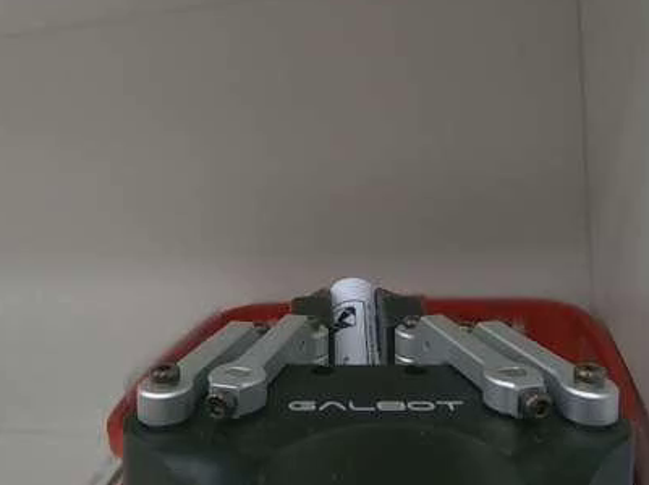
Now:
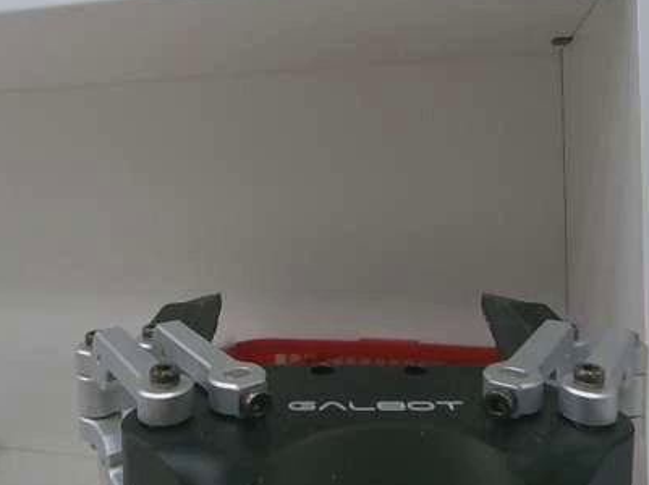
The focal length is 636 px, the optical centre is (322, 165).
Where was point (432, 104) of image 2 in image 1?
[426, 26]
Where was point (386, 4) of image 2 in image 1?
out of view
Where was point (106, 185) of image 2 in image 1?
[61, 145]
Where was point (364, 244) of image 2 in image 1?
[358, 193]
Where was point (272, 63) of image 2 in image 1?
out of view
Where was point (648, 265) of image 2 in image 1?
out of view
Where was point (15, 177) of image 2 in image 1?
out of view
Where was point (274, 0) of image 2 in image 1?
out of view
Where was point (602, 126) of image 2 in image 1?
out of view
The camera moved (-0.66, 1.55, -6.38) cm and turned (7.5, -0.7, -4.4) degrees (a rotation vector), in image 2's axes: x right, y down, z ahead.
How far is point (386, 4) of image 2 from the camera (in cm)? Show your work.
In image 1: out of view, so can't triangulate
Depth by eye ≈ 29.2 cm
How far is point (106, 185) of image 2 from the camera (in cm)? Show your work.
In image 1: (61, 145)
Lens distortion: small
Without the rotation = (61, 145) rotated by (-7.5, 0.7, 4.4) degrees = (69, 209)
Shift in x = 69 - 106 = -37 px
Pixels from centre = 69 - 322 = -253 px
Depth = (focal length · move right - pixels from centre · move ahead) / shift = (636 · (-0.66) - (-253) · (-6.38)) / (-37) = (-419.76 - 1614.14) / (-37) = -2033.9 / (-37) = 55.0 cm
